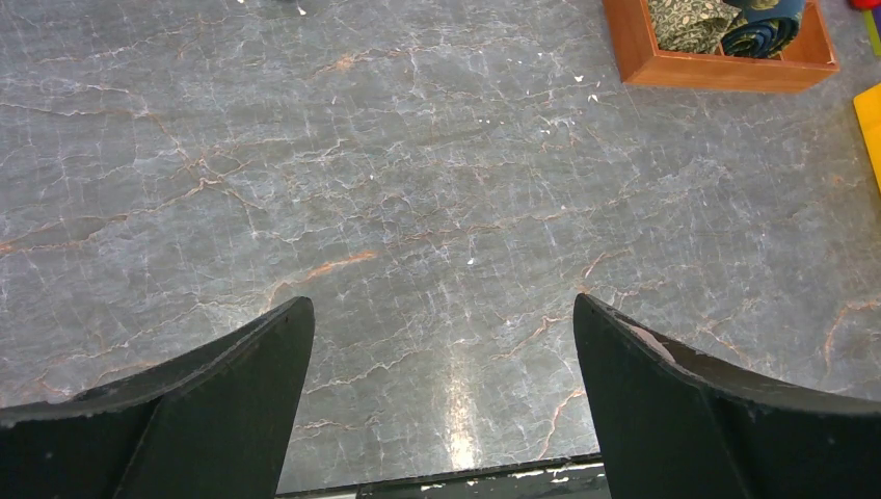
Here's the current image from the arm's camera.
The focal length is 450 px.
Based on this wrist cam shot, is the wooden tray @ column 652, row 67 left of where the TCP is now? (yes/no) no
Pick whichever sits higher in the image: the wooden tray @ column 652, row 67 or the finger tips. the wooden tray @ column 652, row 67
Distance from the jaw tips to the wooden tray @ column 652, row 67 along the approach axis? 34 centimetres
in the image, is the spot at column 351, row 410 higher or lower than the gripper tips lower
